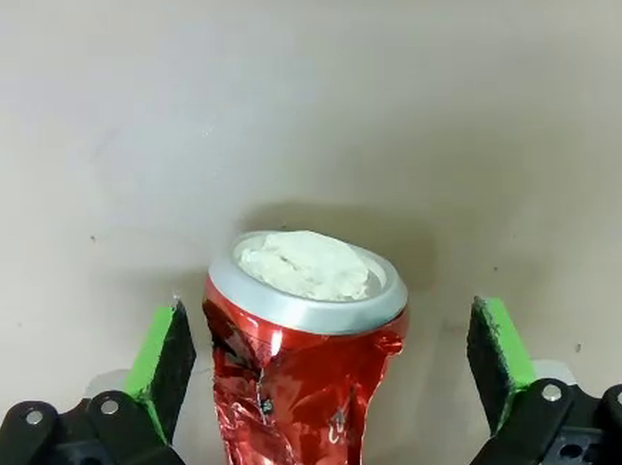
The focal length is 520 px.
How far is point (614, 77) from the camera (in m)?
0.147
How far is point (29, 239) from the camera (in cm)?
15.9
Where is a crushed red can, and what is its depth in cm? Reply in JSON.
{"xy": [302, 363], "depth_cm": 12.2}
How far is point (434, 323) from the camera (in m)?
0.167
